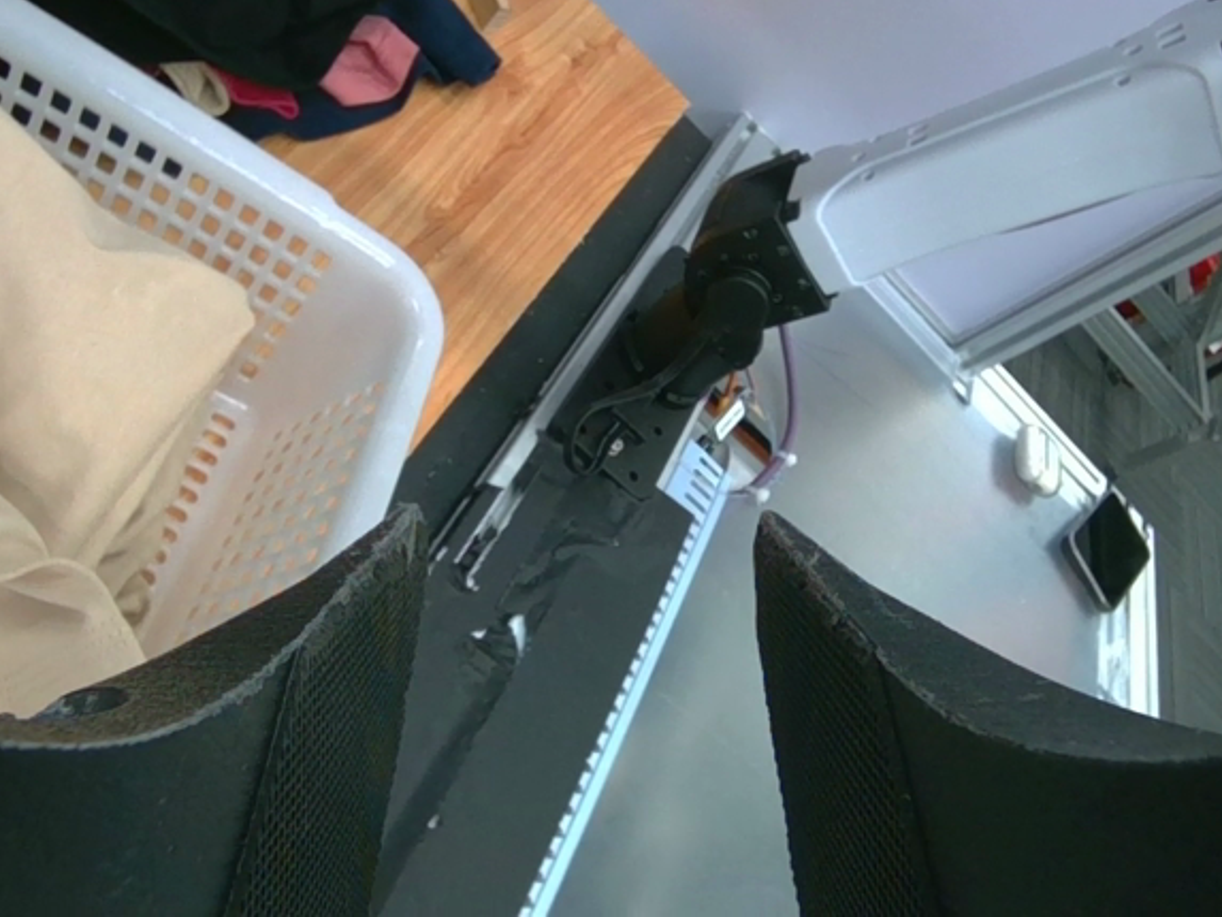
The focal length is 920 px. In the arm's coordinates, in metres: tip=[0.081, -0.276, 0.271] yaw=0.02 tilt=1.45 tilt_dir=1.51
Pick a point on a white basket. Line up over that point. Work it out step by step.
White basket: at (312, 267)
Going straight down, the gripper lands at: (184, 766)
Gap right in the picture: about -0.012 m (measured in the arm's xy plane; from this camera angle, the point appears right of the landing spot)
Gap up in the picture: about 0.174 m
Picture right, in the arm's axes = (cos(yaw), sin(yaw)) = (cos(0.02), sin(0.02)) = (1.000, 0.020)
Picture up, in the arm's axes = (-sin(yaw), cos(yaw)) = (-0.020, 1.000)
Move = gap right * picture right + gap up * picture up = -0.012 * (1.000, 0.020) + 0.174 * (-0.020, 1.000) = (-0.015, 0.174) m
Target = tip + move = (0.081, -0.276) + (-0.015, 0.174) = (0.066, -0.102) m
Length of the move = sqrt((-0.015)^2 + 0.174^2) = 0.175 m
Lined up already (within 0.02 m)? 0.175 >= 0.02, so no
